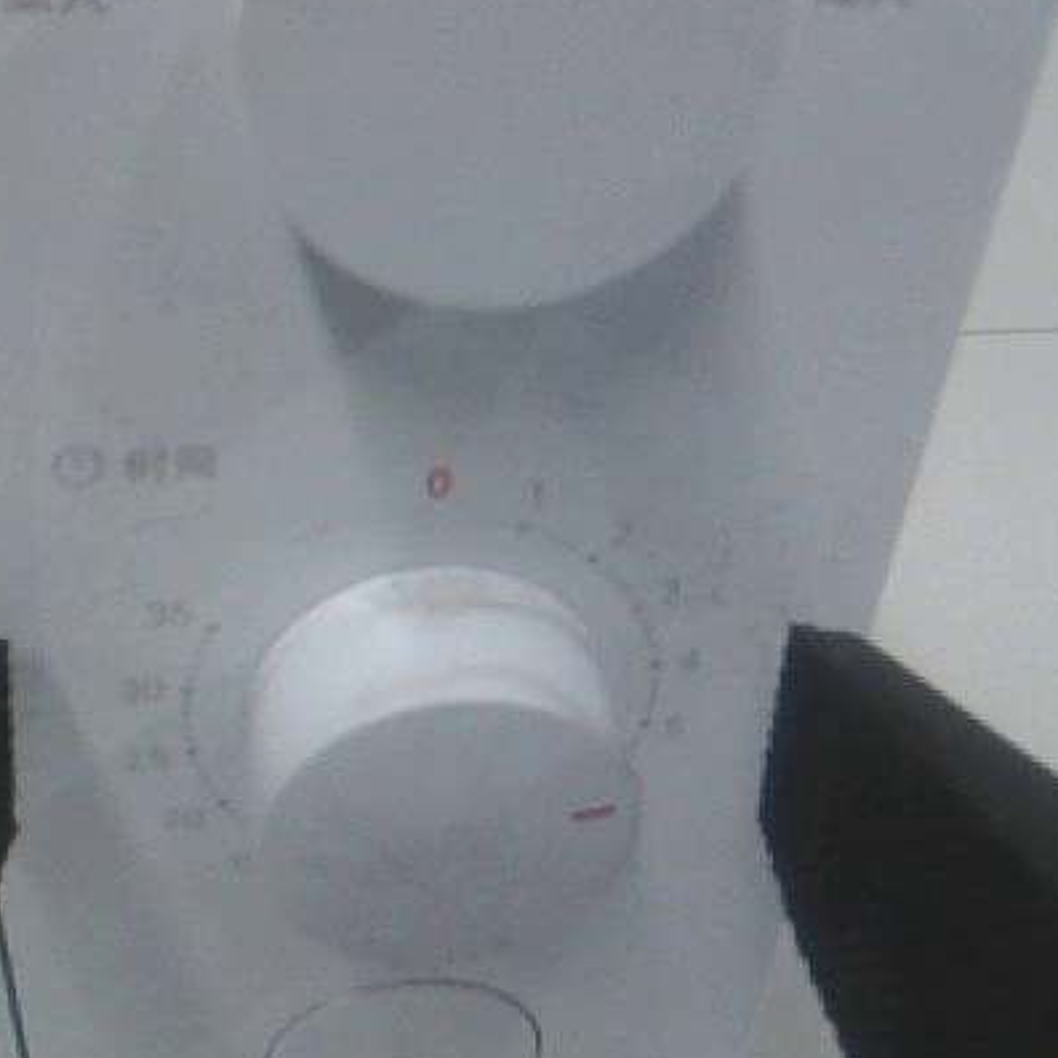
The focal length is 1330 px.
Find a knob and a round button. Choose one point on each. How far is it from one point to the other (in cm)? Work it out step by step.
Knob: at (441, 779), depth ≈ 12.3 cm
Round button: at (411, 1027), depth ≈ 16.8 cm
Offset across the image ≈ 4.4 cm
Depth offset = 16.8 - 12.3 = 4.5 cm
Distance = √(offset across the image² + depth offset²) = √(4.4² + 4.5²) = 6.3 cm
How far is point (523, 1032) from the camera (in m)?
0.171
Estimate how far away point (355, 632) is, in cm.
12.6
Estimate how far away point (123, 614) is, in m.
0.130
